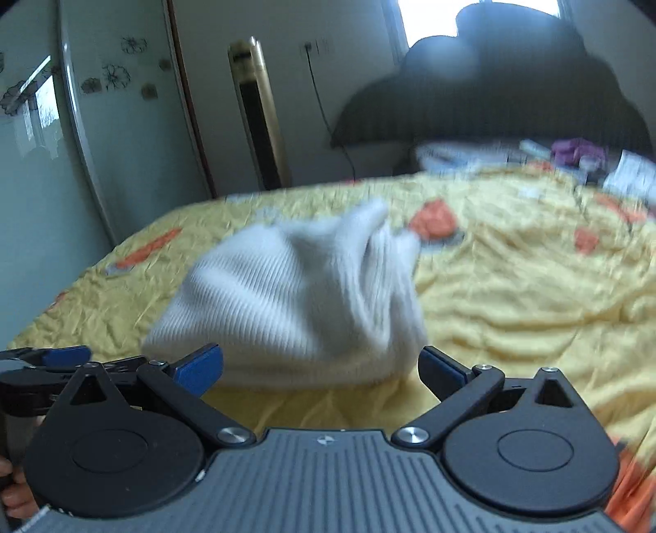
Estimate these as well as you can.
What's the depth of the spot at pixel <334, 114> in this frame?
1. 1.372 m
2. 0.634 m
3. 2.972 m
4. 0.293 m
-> 1
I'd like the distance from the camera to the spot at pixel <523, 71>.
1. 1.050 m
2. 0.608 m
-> 1
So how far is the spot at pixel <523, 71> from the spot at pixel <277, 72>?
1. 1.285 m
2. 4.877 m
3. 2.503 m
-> 1
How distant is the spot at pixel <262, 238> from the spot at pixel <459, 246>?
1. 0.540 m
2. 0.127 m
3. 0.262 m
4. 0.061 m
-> 3
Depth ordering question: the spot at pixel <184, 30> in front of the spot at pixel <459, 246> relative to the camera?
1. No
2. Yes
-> 1
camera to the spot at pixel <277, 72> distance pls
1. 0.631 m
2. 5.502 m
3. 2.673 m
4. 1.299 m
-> 4
